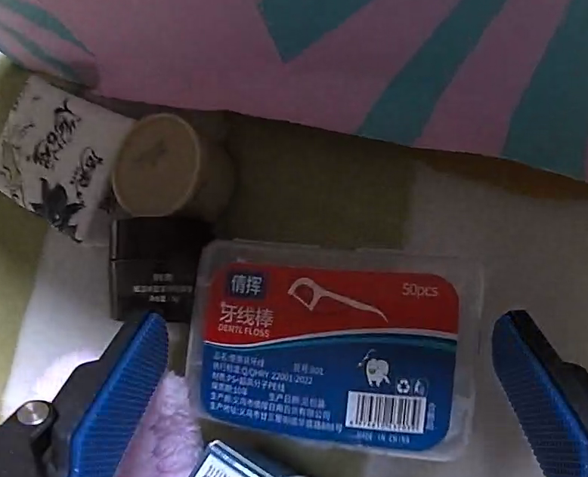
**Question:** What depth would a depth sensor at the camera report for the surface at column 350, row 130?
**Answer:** 135 mm

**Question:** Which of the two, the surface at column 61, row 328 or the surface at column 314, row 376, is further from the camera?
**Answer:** The surface at column 61, row 328

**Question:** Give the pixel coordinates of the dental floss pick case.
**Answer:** column 329, row 351

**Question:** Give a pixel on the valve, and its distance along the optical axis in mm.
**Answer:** This photo doesn't show any valve.

